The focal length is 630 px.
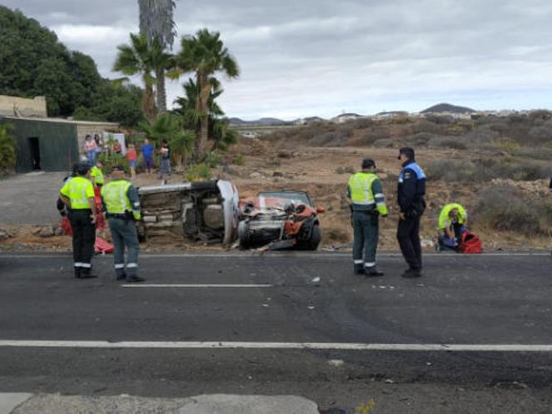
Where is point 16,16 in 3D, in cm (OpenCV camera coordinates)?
(-1824, -1340, 4379)

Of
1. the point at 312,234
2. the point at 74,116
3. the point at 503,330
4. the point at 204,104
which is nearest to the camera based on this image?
the point at 503,330

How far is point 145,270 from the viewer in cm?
1001

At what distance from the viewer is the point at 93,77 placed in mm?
44950

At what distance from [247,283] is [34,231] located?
8408mm

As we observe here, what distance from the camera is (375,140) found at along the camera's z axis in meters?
55.5

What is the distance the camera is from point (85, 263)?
9.24 meters

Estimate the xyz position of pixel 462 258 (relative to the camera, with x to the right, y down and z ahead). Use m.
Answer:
(3.18, 0.89, 10.96)

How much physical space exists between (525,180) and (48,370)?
965 inches

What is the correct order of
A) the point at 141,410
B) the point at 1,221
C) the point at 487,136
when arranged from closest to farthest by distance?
the point at 141,410 < the point at 1,221 < the point at 487,136

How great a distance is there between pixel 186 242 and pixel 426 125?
51275 mm

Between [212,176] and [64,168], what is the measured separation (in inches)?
315

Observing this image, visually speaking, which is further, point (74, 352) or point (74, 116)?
point (74, 116)

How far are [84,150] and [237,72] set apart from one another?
713 centimetres

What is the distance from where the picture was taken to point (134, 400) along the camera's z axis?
4.37 metres

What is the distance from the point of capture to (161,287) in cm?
861

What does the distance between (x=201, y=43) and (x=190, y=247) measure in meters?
13.6

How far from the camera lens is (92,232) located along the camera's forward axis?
9249 millimetres

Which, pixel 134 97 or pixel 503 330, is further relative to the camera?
pixel 134 97

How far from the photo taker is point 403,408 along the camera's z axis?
4.44 meters

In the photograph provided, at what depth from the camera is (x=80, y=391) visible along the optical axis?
15.4 feet

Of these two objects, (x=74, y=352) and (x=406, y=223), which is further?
(x=406, y=223)

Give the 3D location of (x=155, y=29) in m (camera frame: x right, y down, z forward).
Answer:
(-5.32, -7.85, 27.84)
